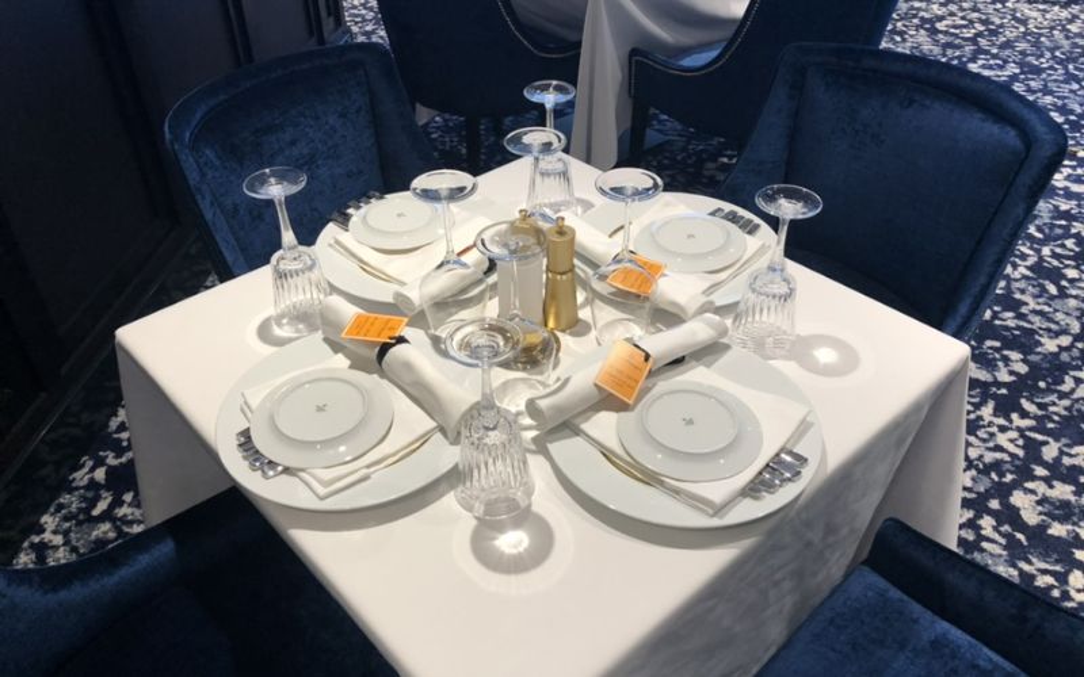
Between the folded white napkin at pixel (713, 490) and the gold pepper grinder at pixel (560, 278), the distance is 0.4 m.
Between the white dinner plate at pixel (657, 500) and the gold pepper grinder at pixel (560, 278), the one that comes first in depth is the white dinner plate.
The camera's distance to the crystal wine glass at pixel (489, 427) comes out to 1.3 m.
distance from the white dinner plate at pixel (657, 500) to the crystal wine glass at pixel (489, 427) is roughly 0.2 m
